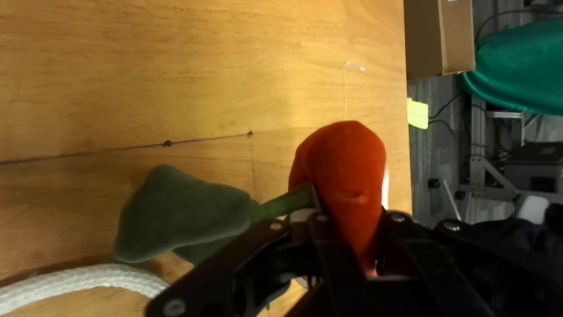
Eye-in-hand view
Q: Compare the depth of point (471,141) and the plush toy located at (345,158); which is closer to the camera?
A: The nearer one is the plush toy located at (345,158).
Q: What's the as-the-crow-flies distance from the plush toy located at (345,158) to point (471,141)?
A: Straight line: 254.4 cm.
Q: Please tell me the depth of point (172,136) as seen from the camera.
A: Roughly 22.9 cm from the viewpoint.
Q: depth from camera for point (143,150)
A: I'd say 21.7 cm.
